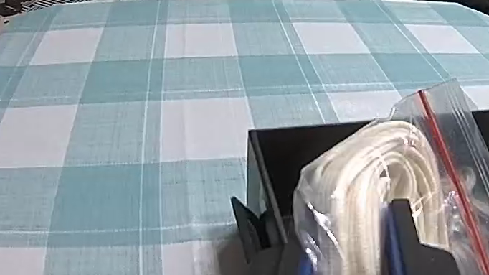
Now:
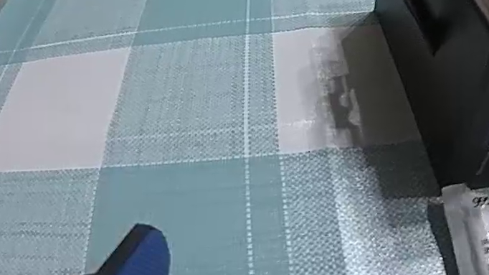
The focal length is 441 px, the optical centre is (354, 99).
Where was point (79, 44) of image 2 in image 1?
[1, 236]
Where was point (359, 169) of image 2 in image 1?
out of view
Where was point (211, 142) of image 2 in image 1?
out of view
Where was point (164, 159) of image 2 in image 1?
out of view
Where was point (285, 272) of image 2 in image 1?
out of view
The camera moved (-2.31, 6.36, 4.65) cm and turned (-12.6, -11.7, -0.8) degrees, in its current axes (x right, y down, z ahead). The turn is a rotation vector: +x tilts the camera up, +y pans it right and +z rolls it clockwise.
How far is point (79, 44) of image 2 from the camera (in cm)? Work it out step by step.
Match in image 1: (1, 236)
Lens distortion: too large to triangulate
Depth ≈ 21.0 cm
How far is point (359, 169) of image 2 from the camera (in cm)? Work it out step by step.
Match in image 1: out of view, so can't triangulate
Depth ≈ 16.8 cm
